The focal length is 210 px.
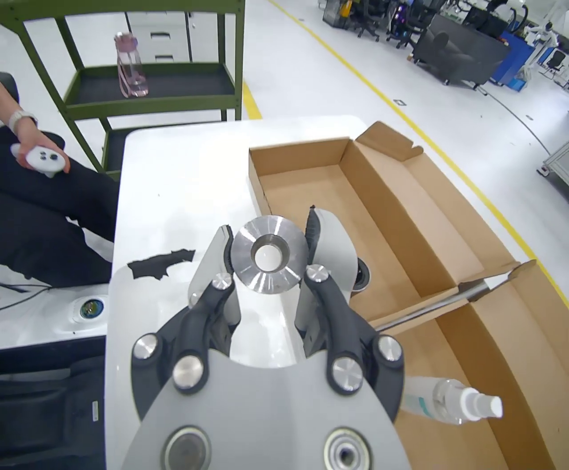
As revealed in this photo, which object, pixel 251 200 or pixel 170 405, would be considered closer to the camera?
pixel 170 405

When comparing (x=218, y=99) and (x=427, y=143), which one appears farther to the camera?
(x=427, y=143)

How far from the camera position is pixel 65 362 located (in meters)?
0.484

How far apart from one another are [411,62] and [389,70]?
736 mm

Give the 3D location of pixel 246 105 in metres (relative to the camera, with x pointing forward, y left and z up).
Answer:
(1.706, 0.248, 0.958)

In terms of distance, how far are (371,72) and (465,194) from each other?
1902mm

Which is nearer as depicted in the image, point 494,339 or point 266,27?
point 494,339

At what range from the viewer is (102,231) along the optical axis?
24.01 inches

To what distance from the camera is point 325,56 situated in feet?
8.270

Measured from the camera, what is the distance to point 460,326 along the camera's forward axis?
0.268 meters

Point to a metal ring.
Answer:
(242, 261)

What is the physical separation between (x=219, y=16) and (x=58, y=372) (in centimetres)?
141.7

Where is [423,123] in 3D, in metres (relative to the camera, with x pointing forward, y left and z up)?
(1.859, -1.349, 0.915)

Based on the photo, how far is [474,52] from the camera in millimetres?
2221

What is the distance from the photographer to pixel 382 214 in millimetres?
373

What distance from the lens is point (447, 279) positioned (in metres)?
0.279

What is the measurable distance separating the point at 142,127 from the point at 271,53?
78.43 inches

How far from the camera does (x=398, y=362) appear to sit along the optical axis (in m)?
0.063
